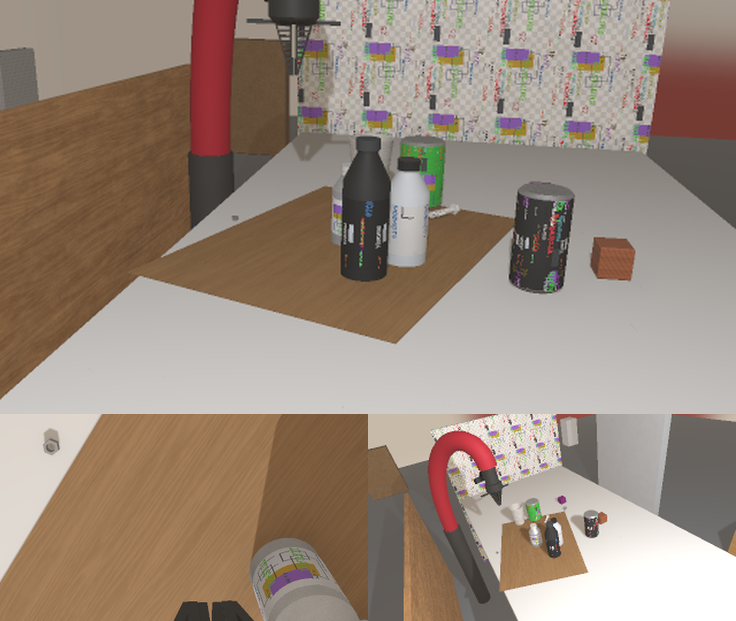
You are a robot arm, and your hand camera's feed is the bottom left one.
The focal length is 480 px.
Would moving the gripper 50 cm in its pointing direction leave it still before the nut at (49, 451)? No
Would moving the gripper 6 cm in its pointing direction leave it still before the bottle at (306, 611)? Yes
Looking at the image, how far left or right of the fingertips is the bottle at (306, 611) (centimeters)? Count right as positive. 7.1
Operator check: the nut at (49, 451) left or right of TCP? left
